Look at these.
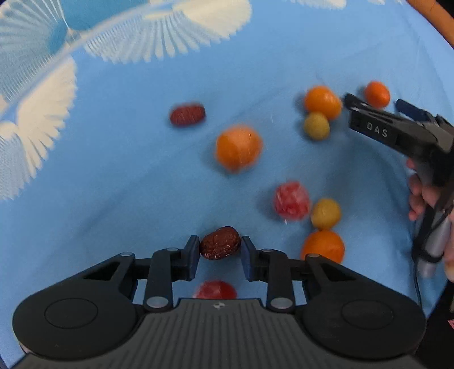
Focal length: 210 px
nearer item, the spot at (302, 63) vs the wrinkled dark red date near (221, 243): the wrinkled dark red date near (221, 243)
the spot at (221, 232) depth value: 0.145m
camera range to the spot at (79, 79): 0.207m
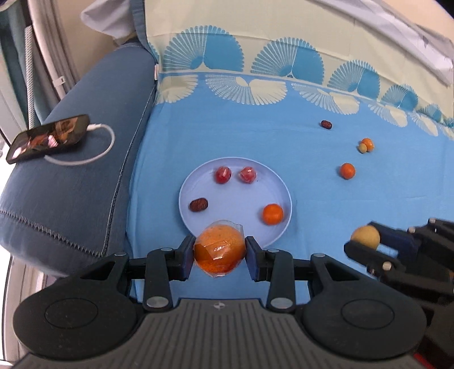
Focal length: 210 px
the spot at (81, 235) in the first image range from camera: 0.165m
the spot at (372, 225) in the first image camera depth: 0.160m
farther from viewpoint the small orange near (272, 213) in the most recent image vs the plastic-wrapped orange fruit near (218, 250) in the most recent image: the small orange
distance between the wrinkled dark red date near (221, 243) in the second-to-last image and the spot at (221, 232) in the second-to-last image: 0.009m
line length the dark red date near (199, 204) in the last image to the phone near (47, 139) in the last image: 0.286m
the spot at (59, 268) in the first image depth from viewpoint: 0.157m
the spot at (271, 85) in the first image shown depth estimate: 0.196m
